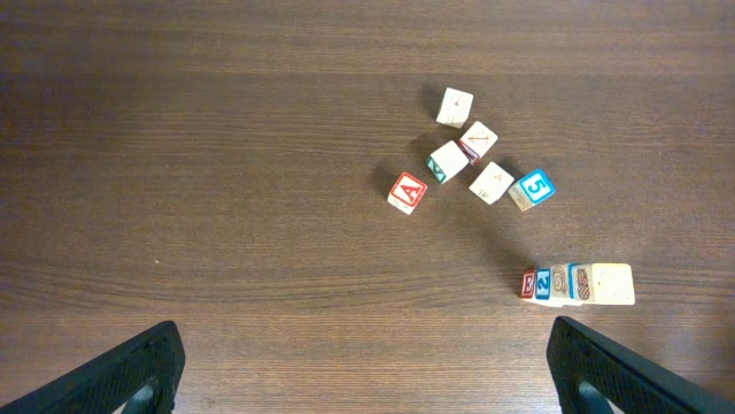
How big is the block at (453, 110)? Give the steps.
Actual size ≈ 4.0 cm
Opposite edges: (449, 125), (461, 91)
Apparent size = sqrt((461 - 449)^2 + (125 - 91)^2) = 36 px
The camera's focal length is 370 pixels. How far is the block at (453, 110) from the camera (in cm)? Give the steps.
Depth = focal length * actual size / apparent size = 370 * 4.0 / 36 = 41.1 cm
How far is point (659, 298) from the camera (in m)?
0.398
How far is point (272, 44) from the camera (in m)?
0.459
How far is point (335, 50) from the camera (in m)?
0.459
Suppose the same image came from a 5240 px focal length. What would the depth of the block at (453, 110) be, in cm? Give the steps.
Depth = focal length * actual size / apparent size = 5240 * 4.0 / 36 = 582.2 cm
